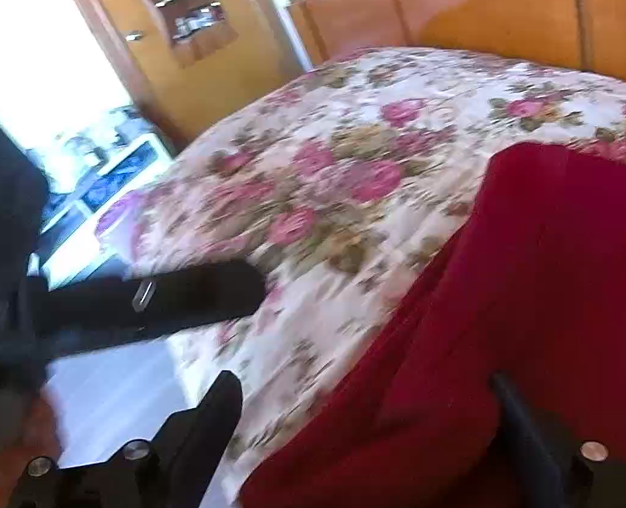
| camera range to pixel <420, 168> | 12.4 in |
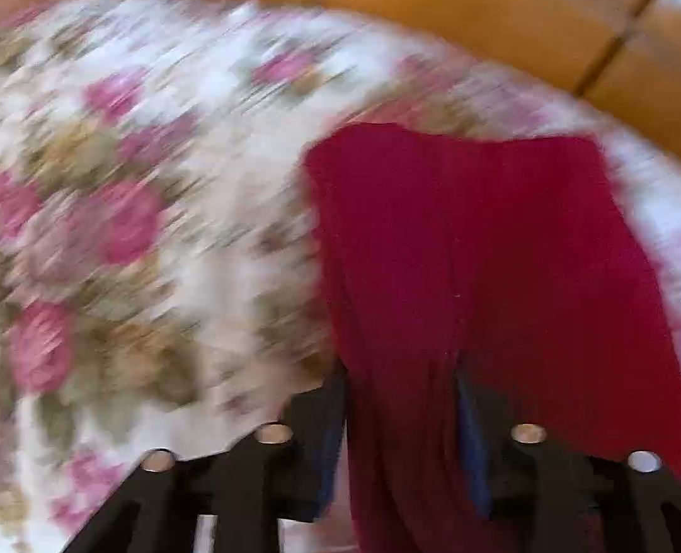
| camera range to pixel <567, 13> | 13.5 in |
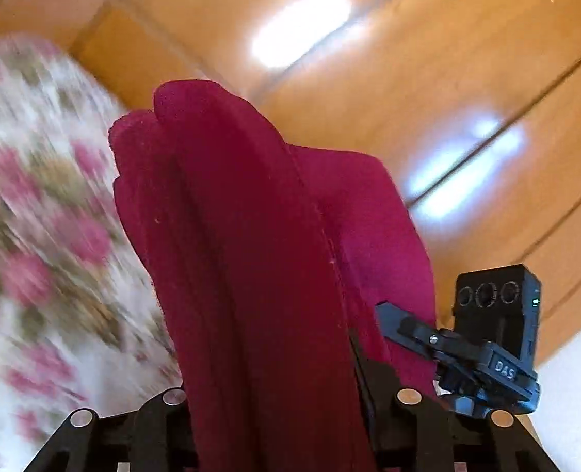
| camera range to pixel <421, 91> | 22.0 in |
